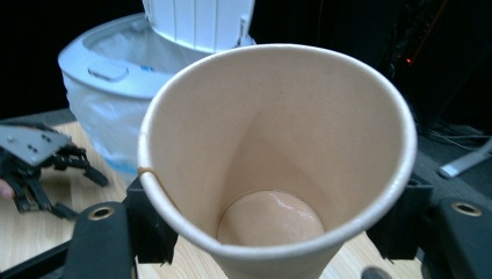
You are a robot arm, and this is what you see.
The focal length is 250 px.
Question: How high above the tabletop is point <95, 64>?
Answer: 10.0 inches

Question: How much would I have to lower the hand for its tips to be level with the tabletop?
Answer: 11.1 inches

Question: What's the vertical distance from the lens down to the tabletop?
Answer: 14.0 inches

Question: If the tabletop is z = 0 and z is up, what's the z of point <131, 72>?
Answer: 10.0 inches

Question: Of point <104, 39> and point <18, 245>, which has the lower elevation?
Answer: point <18, 245>

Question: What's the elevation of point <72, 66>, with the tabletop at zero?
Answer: 9.9 inches

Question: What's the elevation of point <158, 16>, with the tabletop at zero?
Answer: 10.5 inches

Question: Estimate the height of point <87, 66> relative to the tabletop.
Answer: 9.9 inches

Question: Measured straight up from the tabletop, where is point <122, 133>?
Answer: 7.6 inches

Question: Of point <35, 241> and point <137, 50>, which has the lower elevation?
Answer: point <35, 241>

